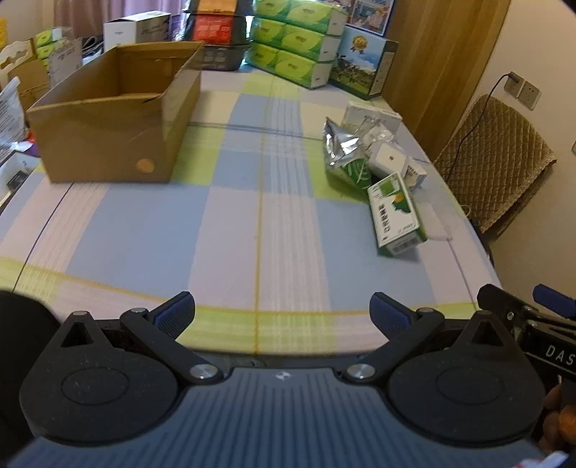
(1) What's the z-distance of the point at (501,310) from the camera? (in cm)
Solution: It's roughly 13.1 centimetres from the lens.
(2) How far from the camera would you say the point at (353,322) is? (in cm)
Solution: The depth is 25.9 centimetres.
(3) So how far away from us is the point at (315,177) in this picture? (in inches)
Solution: Its depth is about 16.2 inches.
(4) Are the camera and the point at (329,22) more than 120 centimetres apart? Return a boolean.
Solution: False
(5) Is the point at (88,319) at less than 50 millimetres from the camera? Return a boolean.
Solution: False
